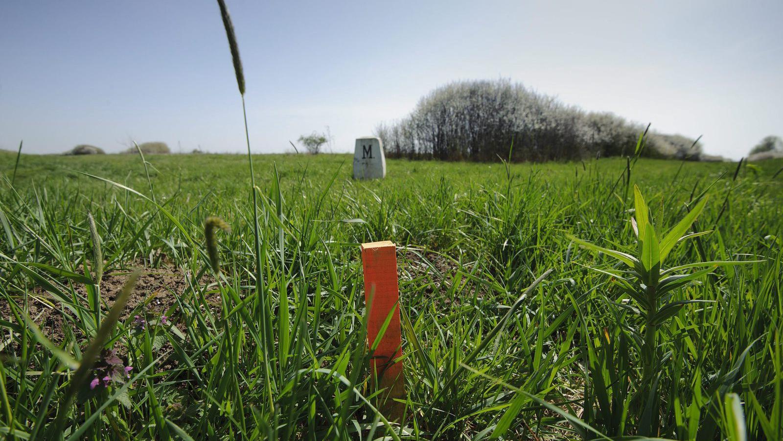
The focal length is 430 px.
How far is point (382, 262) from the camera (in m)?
0.648
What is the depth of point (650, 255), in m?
0.540
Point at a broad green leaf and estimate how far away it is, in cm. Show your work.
Pixel: (673, 309)
Edge pixels: (652, 318), (714, 301)
Span in pixels = sqrt((714 - 652)^2 + (318 - 301)^2) = 64 px
True span ≈ 8.4 cm
Distance from the camera = focal length * true span / span in pixels = 430 * 8.4 / 64 = 56.4 cm
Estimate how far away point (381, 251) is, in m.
0.645
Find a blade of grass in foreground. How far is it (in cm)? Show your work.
Pixel: (92, 355)
Edge pixels: (49, 438), (137, 270)
Span in pixels = sqrt((137 - 49)^2 + (438 - 270)^2) = 190 px
True span ≈ 11.7 cm
Distance from the camera = focal length * true span / span in pixels = 430 * 11.7 / 190 = 26.5 cm
